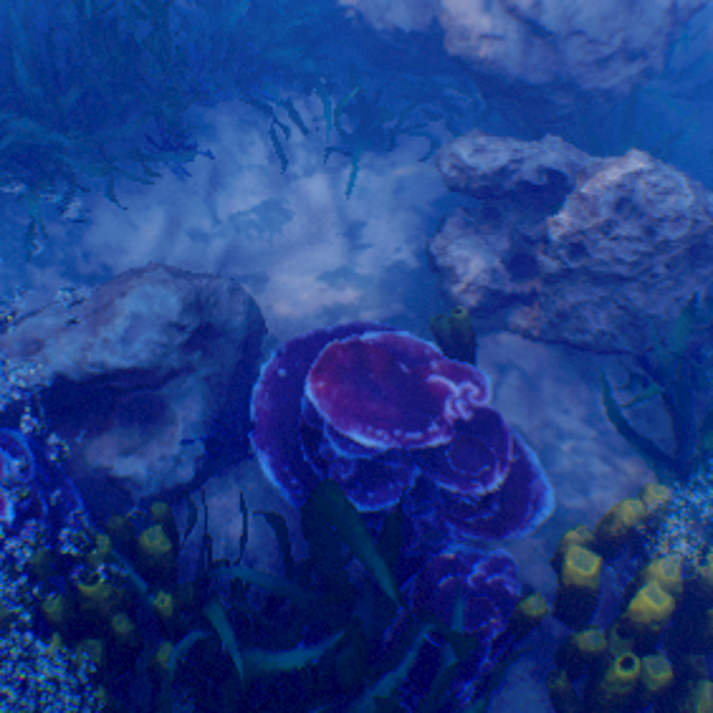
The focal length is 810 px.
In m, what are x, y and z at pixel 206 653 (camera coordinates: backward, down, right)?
(-4.32, 1.45, -0.78)

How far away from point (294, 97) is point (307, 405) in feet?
13.4

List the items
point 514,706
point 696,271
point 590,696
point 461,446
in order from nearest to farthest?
point 590,696, point 514,706, point 461,446, point 696,271

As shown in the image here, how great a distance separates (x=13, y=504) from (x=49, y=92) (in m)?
3.36

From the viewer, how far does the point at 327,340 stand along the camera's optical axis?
5.87 metres

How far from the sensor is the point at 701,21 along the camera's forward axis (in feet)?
29.9

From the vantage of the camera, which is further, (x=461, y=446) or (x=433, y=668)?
(x=461, y=446)

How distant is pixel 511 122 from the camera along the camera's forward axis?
7559 millimetres

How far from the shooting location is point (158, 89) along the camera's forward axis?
7.07 metres

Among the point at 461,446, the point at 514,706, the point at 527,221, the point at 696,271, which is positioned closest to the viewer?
the point at 514,706

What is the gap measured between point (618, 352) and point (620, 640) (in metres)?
2.33

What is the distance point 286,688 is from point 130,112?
522cm

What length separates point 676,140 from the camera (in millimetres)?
7660

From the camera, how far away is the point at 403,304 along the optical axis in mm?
6560

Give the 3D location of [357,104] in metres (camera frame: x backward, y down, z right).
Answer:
(-7.77, -2.51, 0.01)

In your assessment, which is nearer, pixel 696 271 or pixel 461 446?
pixel 461 446

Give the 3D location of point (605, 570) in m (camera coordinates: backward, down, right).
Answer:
(-5.17, 1.16, 1.38)

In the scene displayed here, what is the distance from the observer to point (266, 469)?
5.33m

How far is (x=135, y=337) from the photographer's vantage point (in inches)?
207

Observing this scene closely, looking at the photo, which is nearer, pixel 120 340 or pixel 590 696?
pixel 590 696

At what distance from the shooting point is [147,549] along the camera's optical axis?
4.63 m

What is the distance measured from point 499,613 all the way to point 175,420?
2289 millimetres

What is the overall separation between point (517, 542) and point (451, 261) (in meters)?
2.16
